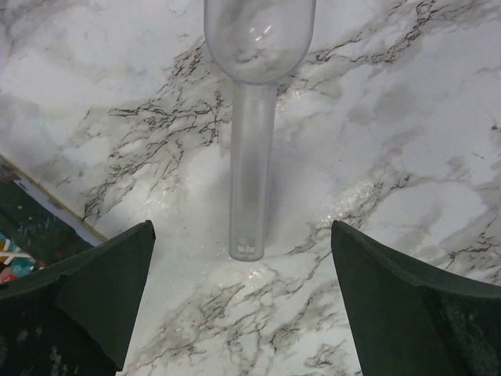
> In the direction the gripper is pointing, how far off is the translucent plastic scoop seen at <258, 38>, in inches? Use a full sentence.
In the gripper's forward direction, the gap from the tips to the translucent plastic scoop seen at <258, 38> measures 4.8 inches.
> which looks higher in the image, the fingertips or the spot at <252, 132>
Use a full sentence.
The spot at <252, 132> is higher in the image.
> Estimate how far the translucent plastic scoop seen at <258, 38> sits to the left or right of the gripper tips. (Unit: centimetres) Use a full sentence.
In the left-right direction, the translucent plastic scoop seen at <258, 38> is displaced from the claw by 1.0 centimetres right.
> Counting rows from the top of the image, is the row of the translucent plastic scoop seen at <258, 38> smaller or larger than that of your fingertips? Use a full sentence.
The row number is smaller for the translucent plastic scoop seen at <258, 38>.
